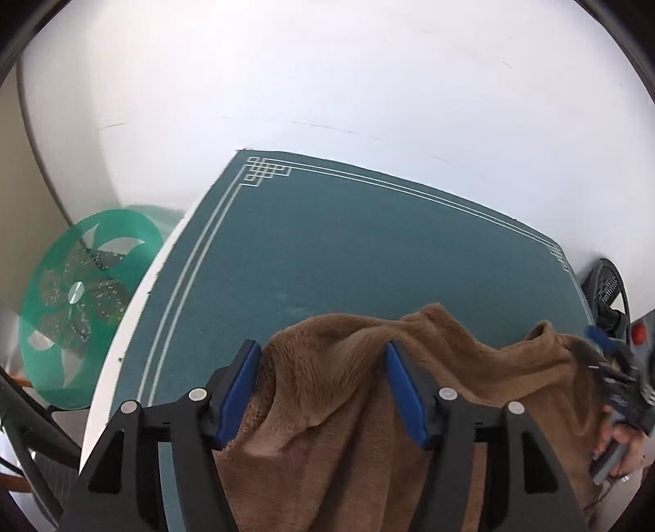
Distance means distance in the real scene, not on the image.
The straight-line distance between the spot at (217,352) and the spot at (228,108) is 33.4 centimetres.
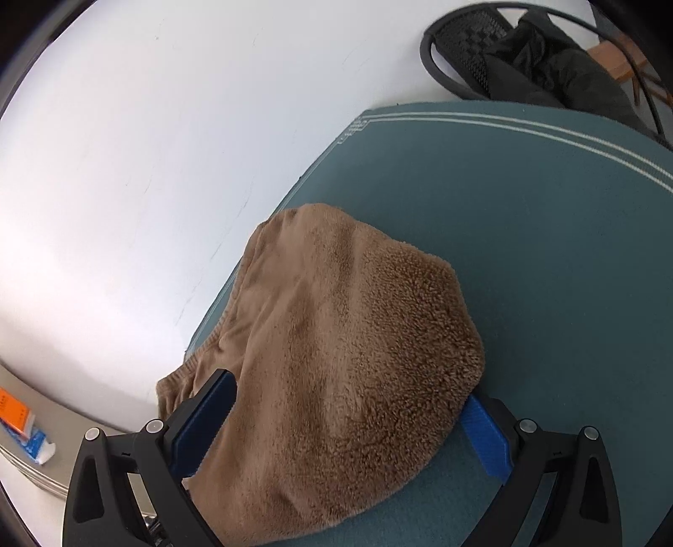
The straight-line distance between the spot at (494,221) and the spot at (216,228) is 50.6 centimetres.
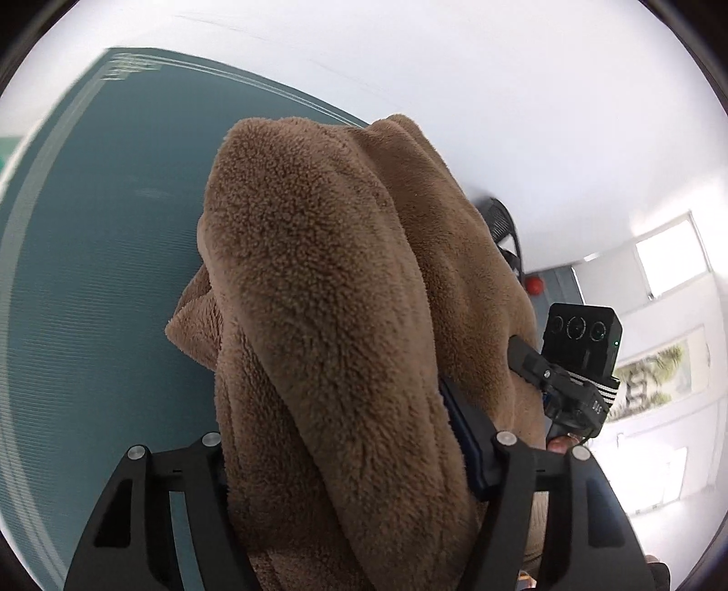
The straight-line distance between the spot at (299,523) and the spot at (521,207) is 116.9 centimetres.
